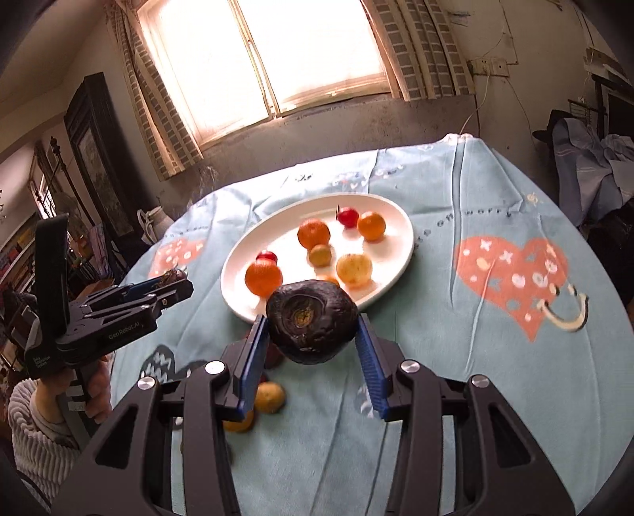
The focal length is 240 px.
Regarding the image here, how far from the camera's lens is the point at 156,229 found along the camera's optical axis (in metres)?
1.004

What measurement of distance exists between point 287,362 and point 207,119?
141.0cm

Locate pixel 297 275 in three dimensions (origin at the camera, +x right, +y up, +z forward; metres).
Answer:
(-0.021, -0.021, 0.317)

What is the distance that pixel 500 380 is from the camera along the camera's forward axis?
13.1 cm

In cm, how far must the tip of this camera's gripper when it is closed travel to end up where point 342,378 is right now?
9.6

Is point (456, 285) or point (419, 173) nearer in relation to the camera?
point (456, 285)

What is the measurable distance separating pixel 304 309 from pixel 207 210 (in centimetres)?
65.5

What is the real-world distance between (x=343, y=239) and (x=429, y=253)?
0.125 m

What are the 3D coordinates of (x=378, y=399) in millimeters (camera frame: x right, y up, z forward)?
(22, -48, 71)

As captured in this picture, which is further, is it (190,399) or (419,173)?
(419,173)

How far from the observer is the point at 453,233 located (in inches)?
10.60

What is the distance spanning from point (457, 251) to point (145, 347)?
453 mm

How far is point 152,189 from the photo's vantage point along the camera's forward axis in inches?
55.79

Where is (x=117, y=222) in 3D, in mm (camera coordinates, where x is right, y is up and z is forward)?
(-1498, 276, 1406)

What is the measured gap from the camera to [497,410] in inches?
1.92

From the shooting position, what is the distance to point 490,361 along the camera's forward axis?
0.146m

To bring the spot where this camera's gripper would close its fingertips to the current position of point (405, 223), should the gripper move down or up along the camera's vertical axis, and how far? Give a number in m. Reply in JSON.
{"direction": "up", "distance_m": 0.081}

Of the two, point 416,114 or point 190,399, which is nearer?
point 190,399

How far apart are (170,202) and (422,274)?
5.554 feet

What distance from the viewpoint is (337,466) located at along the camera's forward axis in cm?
13.2

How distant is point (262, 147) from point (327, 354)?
3.964 ft

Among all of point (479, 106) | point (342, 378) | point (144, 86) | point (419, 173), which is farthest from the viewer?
point (144, 86)

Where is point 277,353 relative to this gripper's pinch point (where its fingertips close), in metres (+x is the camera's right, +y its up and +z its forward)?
(-0.036, -0.057, 0.097)

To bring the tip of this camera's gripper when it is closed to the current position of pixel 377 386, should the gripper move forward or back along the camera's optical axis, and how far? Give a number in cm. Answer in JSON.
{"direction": "back", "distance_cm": 5.5}

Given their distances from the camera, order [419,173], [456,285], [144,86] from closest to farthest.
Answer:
[456,285], [419,173], [144,86]

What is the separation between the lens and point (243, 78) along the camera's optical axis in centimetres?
92.5

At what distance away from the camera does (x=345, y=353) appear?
212mm
